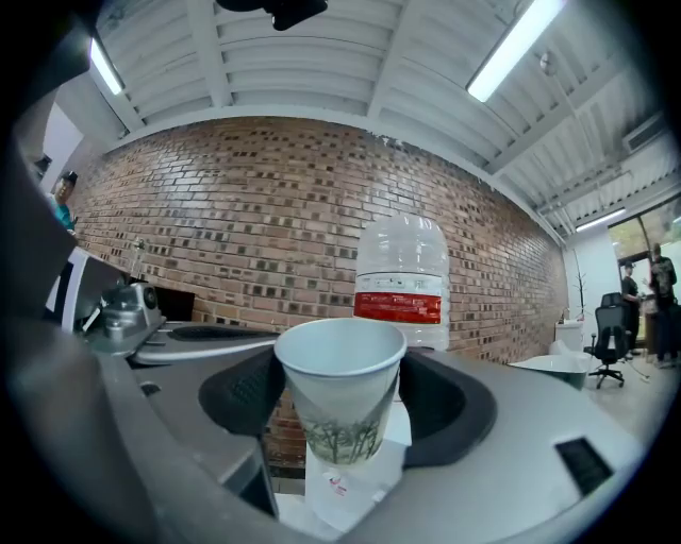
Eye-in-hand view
What is the depth value of the cup? (Use "null" if it's out of view.)
=> Roughly 5.7cm.
What's the camera's distance to the spot at pixel x=295, y=390?
=> Roughly 6.5cm.
Measure how far the spot at pixel x=218, y=218 and the spot at pixel x=210, y=239 are from each other.
=> Roughly 12.1cm.
